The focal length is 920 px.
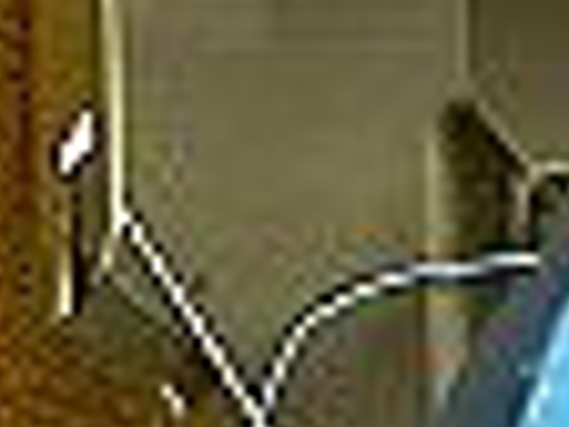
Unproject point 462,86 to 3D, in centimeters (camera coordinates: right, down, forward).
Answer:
(10.0, -7.2, 52.9)

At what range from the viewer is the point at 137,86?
0.472m

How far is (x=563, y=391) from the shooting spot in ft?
0.529

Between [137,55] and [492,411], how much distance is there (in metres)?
0.386

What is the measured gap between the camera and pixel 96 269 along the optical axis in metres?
0.466

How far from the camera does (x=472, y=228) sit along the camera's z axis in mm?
501

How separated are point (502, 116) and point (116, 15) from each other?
0.240 m

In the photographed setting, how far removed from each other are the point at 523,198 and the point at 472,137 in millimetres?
46

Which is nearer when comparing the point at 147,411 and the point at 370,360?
the point at 370,360

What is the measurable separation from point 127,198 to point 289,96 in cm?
10.8

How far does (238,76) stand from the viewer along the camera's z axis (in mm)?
493

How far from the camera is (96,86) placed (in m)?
0.476

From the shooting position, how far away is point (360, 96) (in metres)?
0.514

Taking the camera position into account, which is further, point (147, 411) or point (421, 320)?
point (147, 411)

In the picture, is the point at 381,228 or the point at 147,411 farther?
the point at 147,411

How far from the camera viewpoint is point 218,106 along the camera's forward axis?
1.598 feet

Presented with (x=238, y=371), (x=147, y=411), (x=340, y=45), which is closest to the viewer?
(x=238, y=371)

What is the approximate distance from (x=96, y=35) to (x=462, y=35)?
0.209 metres

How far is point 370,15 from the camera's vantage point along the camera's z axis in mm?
520

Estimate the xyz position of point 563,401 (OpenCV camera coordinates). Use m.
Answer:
(0.048, 0.032, 0.162)

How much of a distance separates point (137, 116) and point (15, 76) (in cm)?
30.3

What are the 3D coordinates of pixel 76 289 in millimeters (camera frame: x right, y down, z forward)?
(-113, 41, 494)

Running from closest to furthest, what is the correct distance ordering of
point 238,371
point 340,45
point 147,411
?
1. point 238,371
2. point 340,45
3. point 147,411
